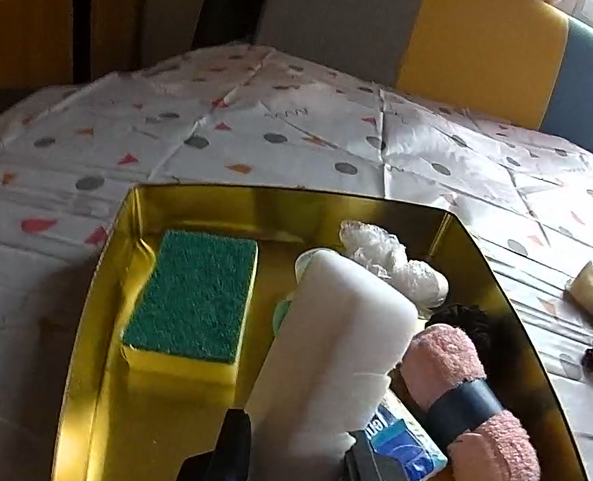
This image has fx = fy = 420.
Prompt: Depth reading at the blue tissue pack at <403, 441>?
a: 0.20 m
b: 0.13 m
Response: a

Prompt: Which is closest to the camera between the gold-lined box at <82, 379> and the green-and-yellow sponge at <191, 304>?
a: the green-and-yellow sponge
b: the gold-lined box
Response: b

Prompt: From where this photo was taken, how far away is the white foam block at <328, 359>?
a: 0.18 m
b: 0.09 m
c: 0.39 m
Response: b

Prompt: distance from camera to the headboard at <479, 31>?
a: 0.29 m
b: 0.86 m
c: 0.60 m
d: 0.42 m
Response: b

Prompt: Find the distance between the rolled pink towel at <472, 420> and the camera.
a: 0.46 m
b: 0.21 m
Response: b

